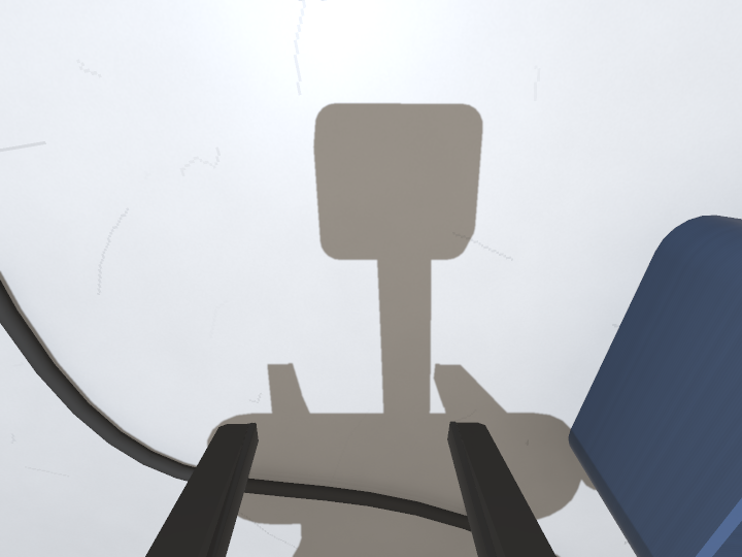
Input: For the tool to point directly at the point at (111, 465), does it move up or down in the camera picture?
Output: down
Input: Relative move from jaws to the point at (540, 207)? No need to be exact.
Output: right: 0.06 metres, up: 0.05 metres, forward: 0.04 metres
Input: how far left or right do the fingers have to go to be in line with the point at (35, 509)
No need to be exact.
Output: left: 0.14 metres
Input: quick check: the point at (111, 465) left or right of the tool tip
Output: left
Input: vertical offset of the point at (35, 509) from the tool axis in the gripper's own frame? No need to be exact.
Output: down: 0.08 metres
